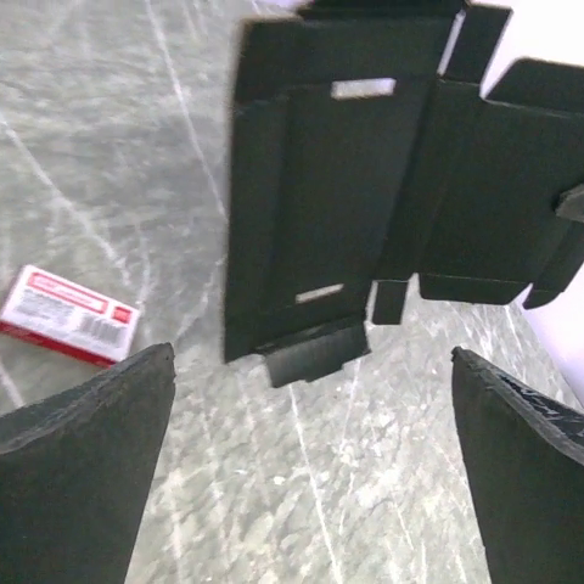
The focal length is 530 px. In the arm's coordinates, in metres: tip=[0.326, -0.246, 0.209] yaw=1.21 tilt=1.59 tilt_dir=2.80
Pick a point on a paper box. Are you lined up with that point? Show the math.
Paper box: at (354, 207)
Where the gripper would land if lowered straight down: (86, 522)
Error right in the picture ≈ 0.035 m
Error up in the picture ≈ 0.113 m
Picture right, in the arm's axes = (cos(yaw), sin(yaw)) = (cos(1.21), sin(1.21)) = (0.353, 0.936)
Picture up, in the arm's axes = (-sin(yaw), cos(yaw)) = (-0.936, 0.353)
Move = error right · picture right + error up · picture up = 0.035 · (0.353, 0.936) + 0.113 · (-0.936, 0.353) = (-0.093, 0.073) m
New position = tip + move = (0.326, -0.246) + (-0.093, 0.073) = (0.233, -0.173) m
Length of the move = √((-0.093)² + 0.073²) = 0.118 m
Lined up (within 0.02 m)? 0.118 ≥ 0.02, so no
